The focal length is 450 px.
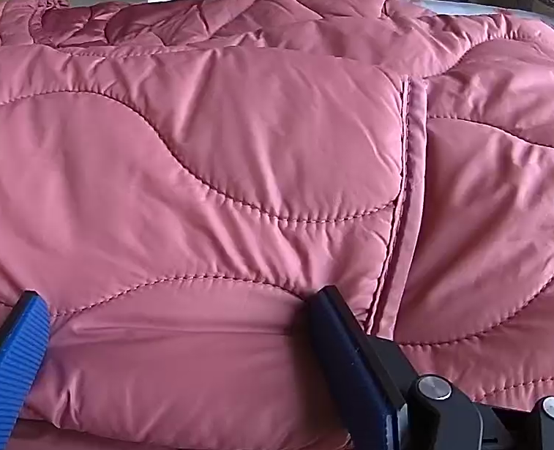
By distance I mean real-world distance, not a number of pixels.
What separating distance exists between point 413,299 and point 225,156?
64mm

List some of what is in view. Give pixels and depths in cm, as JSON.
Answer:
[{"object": "large pink quilted jacket", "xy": [147, 173], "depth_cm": 12.2}]

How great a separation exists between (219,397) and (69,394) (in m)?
0.038

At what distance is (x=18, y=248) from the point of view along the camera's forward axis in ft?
0.365

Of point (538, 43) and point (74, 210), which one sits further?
point (538, 43)

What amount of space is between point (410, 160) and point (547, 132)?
68 millimetres

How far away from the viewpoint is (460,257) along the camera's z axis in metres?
0.116

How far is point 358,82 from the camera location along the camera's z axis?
14.1 centimetres

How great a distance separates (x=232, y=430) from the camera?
0.318 ft

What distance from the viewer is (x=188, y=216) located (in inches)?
4.53

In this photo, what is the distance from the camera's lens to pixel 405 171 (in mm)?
126

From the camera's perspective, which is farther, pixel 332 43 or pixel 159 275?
pixel 332 43

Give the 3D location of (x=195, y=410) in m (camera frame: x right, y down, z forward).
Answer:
(-0.017, 0.043, 0.098)

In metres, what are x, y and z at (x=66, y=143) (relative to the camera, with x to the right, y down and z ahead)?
(-0.065, -0.025, 0.128)

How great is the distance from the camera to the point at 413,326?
110 mm

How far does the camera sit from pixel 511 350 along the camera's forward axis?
0.103m

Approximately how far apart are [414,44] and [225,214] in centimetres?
12.1

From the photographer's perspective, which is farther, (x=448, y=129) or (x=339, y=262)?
(x=448, y=129)
